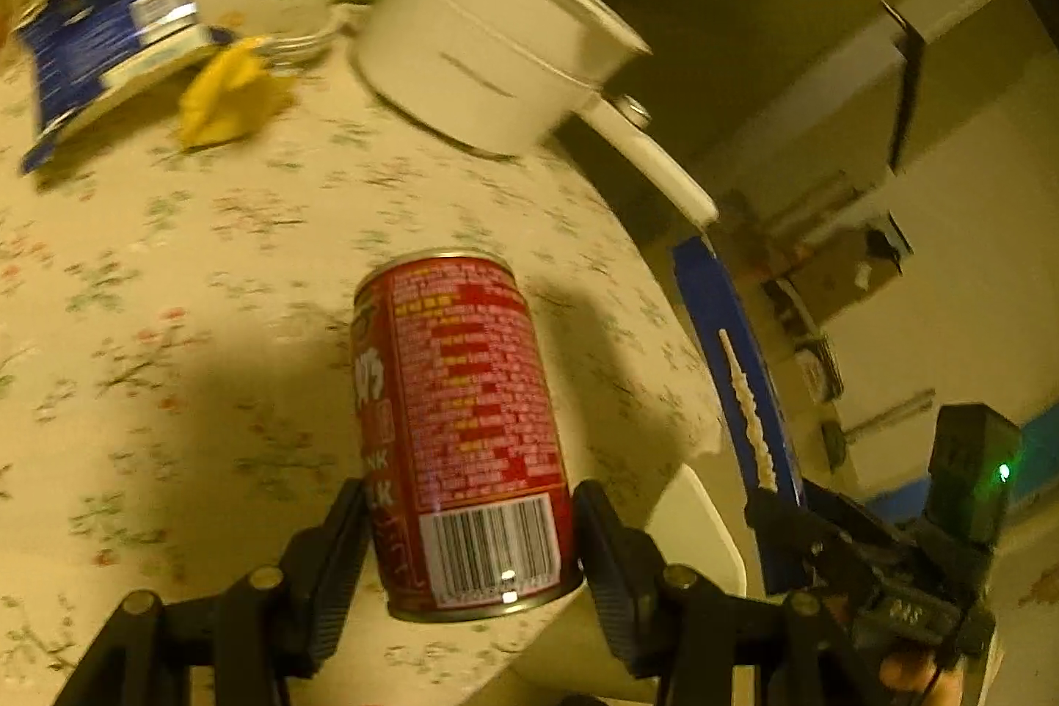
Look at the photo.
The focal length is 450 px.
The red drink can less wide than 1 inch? No
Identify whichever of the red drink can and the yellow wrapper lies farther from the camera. The yellow wrapper
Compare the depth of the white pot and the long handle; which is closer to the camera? The white pot
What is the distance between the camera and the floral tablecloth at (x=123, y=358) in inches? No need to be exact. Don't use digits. Six inches
